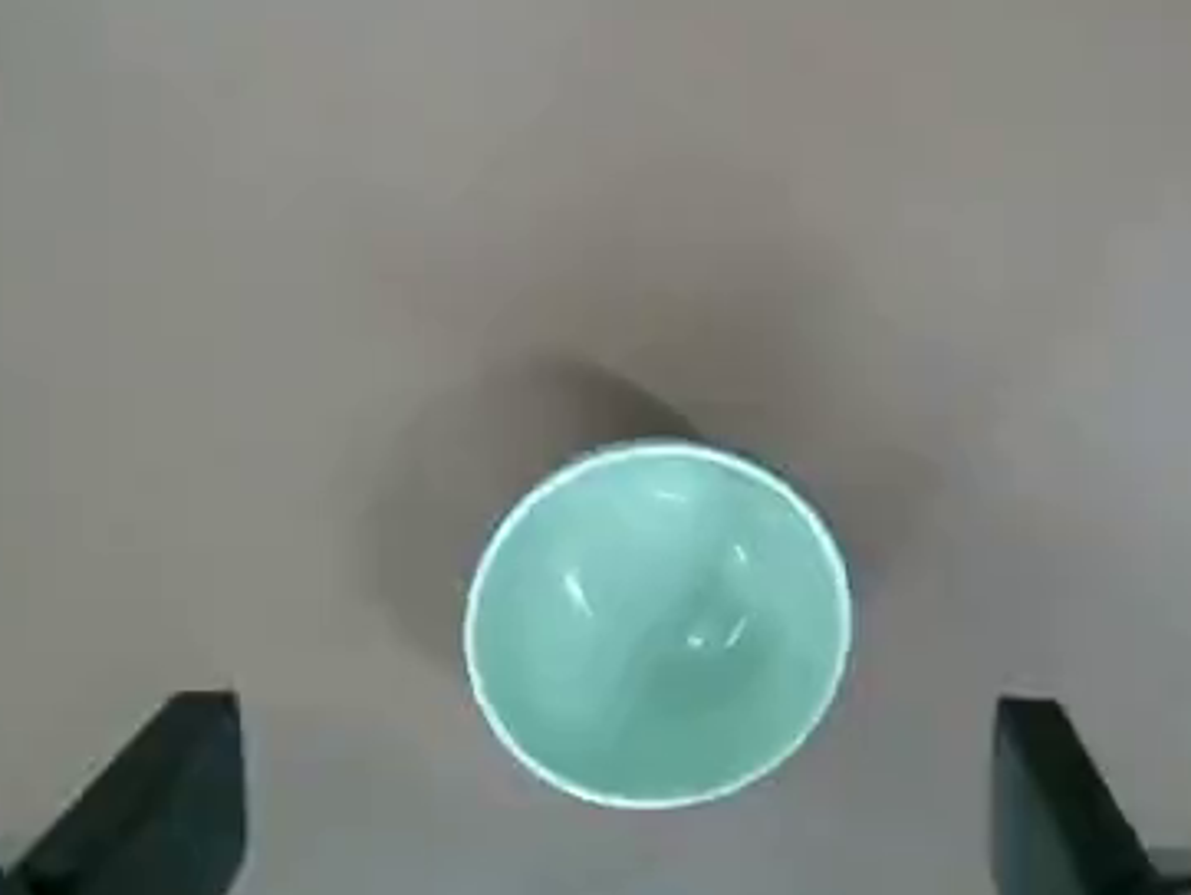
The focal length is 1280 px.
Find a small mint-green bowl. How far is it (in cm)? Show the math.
Position in the image: (662, 626)
Edge pixels: (465, 623), (850, 623)
Apparent size = 850 - 465 = 385 px
True size ≈ 12.2 cm
Depth = focal length * true size / apparent size = 1280 * 12.2 / 385 = 40.6 cm
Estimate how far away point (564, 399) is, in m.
0.44
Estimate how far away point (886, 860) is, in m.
0.48
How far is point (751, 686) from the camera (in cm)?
42.8
